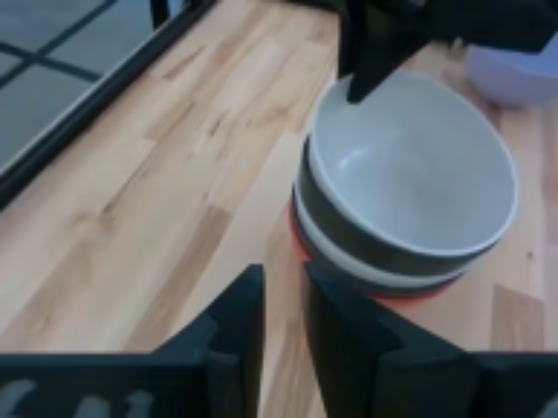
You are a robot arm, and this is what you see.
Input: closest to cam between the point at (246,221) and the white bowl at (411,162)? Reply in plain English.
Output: The white bowl at (411,162) is closer.
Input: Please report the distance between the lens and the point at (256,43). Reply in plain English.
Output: Maybe 60.1 cm.
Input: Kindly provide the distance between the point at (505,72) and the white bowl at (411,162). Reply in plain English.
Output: Approximately 29.6 cm.
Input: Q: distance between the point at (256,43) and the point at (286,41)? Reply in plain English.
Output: ~5.0 cm
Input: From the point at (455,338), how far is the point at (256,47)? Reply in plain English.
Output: It comes to 48.5 cm.
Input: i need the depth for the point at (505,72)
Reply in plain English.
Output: About 50.8 cm from the camera.
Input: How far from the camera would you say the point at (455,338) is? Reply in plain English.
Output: The depth is 34.6 cm.
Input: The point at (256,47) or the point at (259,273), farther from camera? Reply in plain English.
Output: The farther one is the point at (256,47).
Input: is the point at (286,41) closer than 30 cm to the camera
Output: No
